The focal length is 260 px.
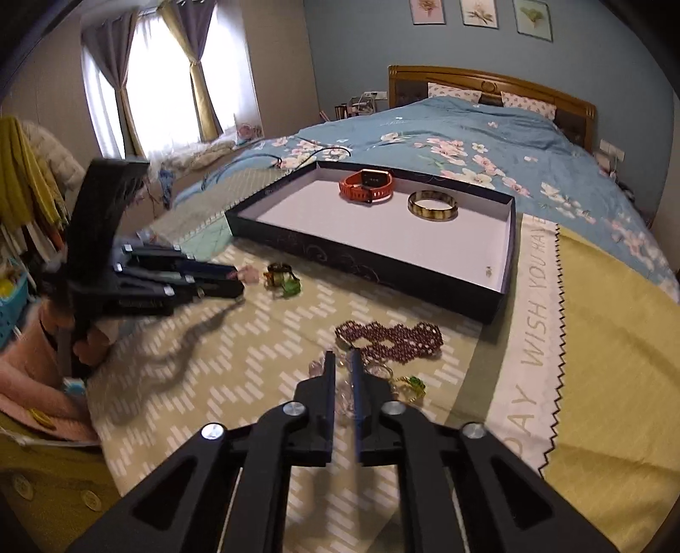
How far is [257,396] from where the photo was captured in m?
0.153

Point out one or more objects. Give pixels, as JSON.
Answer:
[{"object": "small green-and-gold ring", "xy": [410, 385]}, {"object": "purple bead bracelet", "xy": [391, 336]}, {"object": "clear crystal bracelet", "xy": [317, 367]}]

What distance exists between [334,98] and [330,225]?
2.866 m

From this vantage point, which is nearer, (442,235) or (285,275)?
(285,275)

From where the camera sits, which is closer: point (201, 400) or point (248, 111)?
point (201, 400)

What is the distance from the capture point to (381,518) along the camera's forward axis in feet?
0.311

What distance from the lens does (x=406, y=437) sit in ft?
0.212

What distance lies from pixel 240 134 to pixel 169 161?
0.805 metres

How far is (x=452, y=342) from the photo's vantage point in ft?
0.544

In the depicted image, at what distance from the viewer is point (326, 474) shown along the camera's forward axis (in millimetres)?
116

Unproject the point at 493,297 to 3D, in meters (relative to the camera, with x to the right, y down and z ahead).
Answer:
(0.101, 0.002, 0.153)

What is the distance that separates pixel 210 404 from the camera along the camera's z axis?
0.490 ft

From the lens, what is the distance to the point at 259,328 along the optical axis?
19.3cm

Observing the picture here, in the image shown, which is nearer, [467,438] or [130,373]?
[467,438]

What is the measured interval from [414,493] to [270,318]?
0.563ft

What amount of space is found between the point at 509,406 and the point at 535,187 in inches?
29.21

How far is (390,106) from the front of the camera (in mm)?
1909

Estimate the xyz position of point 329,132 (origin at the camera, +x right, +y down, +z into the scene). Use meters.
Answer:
(-0.058, -0.787, 1.098)
